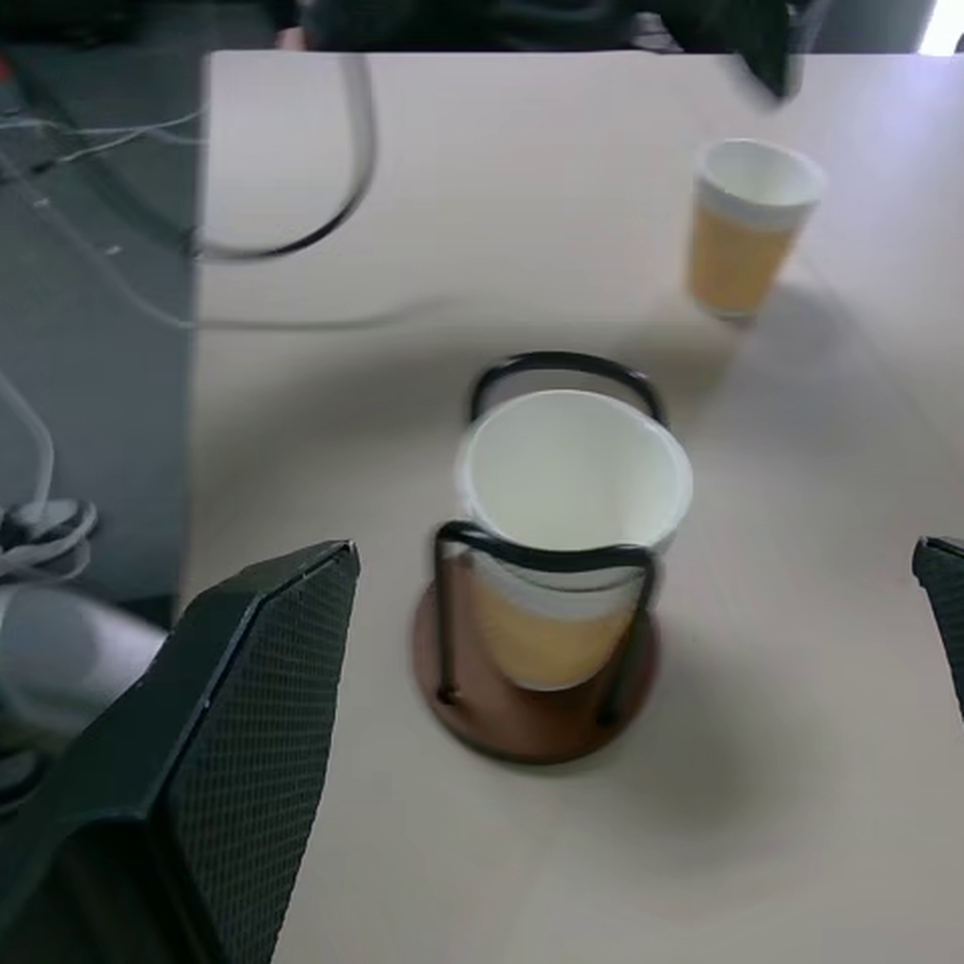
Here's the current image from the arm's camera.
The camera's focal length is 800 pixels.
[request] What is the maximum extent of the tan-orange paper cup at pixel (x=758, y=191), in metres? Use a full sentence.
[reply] In the real world, the longest dimension of the tan-orange paper cup at pixel (x=758, y=191) is about 0.100 metres.
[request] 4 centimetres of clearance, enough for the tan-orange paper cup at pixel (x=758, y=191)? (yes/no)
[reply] no
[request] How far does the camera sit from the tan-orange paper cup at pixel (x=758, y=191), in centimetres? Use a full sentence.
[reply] The camera is separated from the tan-orange paper cup at pixel (x=758, y=191) by 46.7 centimetres.
